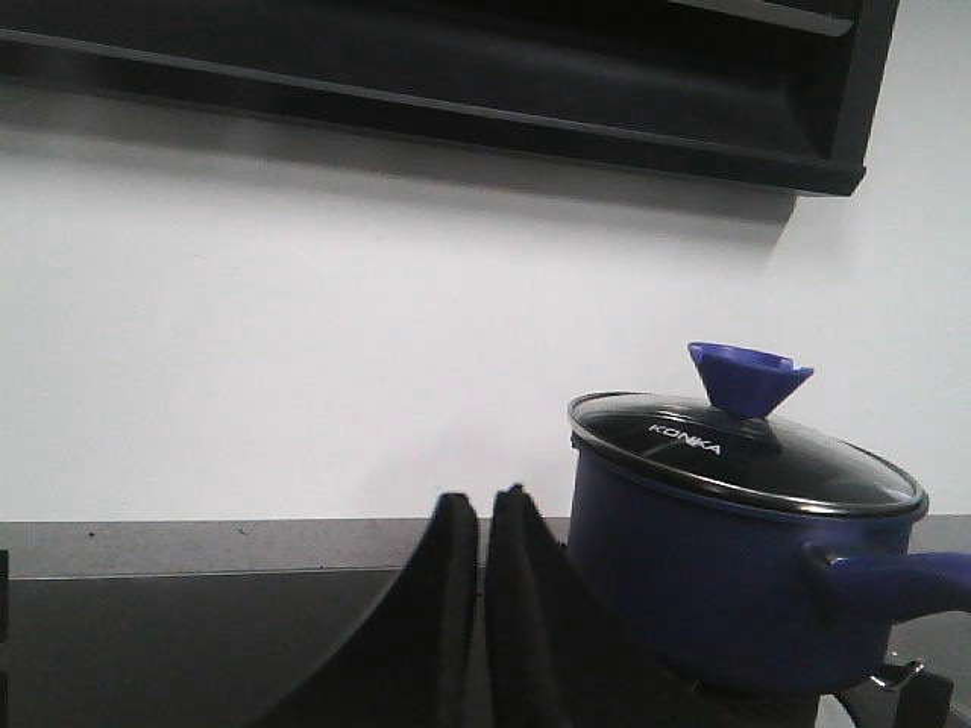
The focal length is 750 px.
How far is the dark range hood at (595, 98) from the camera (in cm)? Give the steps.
Real size ~ 51.9 cm
Edge pixels: (158, 98), (877, 98)
Size in the image = 877 - 158 = 719 px
Depth = focal length * real size / size in the image = 750 * 51.9 / 719 = 54.1 cm
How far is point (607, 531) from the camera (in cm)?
34.5
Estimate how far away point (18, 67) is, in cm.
42.9
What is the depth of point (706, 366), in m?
0.370
